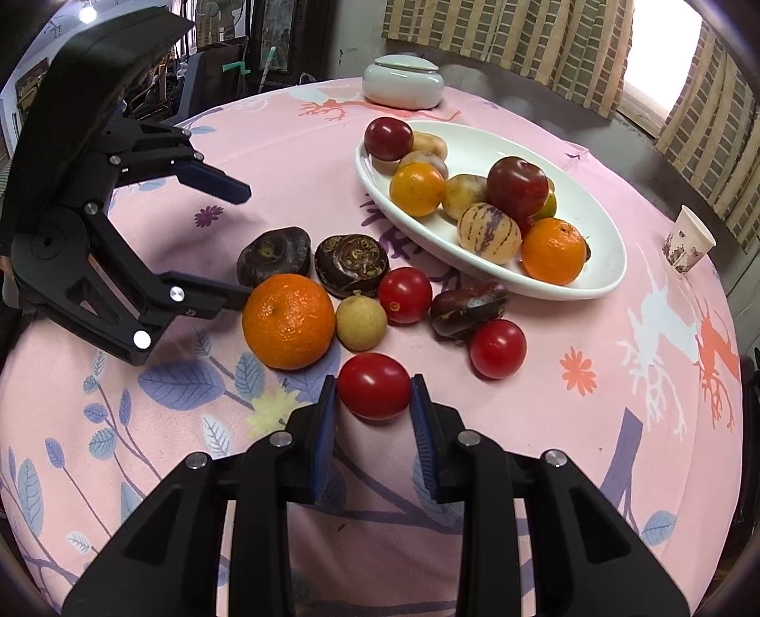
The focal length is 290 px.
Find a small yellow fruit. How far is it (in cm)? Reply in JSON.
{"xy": [362, 320], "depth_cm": 13.5}
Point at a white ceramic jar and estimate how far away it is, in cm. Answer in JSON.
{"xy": [404, 82], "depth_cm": 35.0}
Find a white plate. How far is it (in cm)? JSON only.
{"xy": [473, 148], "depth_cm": 29.0}
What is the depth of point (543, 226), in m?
0.160
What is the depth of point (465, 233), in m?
0.166
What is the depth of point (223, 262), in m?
0.175
